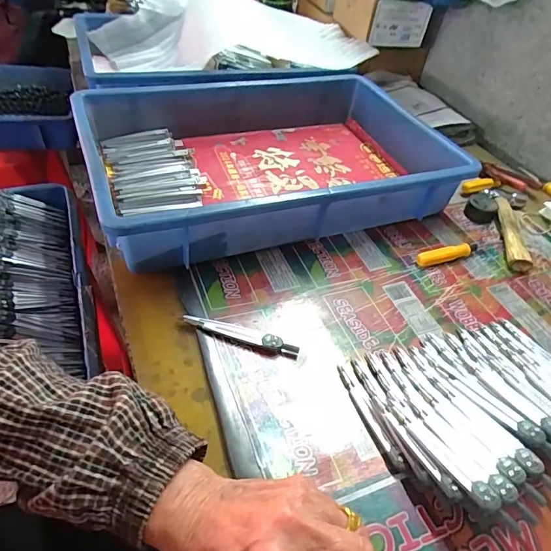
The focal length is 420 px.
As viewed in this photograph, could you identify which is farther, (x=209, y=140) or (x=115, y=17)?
(x=115, y=17)

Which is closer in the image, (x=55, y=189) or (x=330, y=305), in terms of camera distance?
(x=330, y=305)

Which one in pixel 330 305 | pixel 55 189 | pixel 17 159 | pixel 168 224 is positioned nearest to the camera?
pixel 168 224

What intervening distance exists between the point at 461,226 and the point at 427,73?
417mm

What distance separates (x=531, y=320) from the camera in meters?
0.439

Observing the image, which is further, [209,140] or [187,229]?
[209,140]

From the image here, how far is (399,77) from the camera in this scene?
0.782 metres

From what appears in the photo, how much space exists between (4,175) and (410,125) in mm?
769

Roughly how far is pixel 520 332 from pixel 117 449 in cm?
37.7

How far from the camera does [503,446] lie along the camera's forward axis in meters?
0.299

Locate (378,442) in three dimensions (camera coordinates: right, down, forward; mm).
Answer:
(80, 129, 324)

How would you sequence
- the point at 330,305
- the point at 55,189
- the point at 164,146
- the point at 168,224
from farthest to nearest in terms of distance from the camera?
the point at 55,189 → the point at 164,146 → the point at 330,305 → the point at 168,224

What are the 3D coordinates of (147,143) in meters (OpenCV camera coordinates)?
(-0.175, -0.181, 0.575)

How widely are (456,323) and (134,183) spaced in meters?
0.384

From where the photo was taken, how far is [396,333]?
40.7cm

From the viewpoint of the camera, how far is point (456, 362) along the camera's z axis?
14.71 inches

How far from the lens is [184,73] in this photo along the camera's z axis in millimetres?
609

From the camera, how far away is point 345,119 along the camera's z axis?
0.690m

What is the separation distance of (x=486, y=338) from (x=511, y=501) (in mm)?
165

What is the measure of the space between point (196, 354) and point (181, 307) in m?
0.055

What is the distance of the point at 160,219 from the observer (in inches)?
14.27

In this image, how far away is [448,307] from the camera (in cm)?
43.7

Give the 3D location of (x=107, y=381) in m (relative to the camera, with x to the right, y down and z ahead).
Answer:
(-0.115, 0.073, 0.288)
